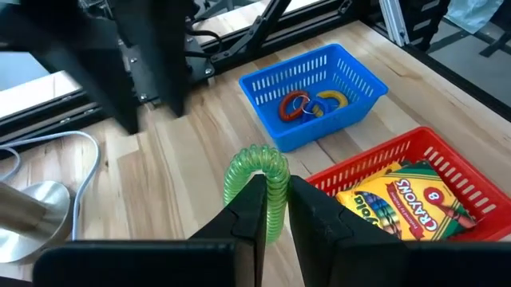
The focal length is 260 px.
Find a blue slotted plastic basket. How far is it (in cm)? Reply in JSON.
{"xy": [320, 59], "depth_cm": 37.3}
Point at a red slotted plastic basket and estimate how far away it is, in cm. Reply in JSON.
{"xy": [447, 151], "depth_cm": 25.2}
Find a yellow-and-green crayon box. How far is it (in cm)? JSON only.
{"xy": [407, 202], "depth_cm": 24.1}
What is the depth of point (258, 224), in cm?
6.6
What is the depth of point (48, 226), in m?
0.30
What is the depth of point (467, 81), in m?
0.37
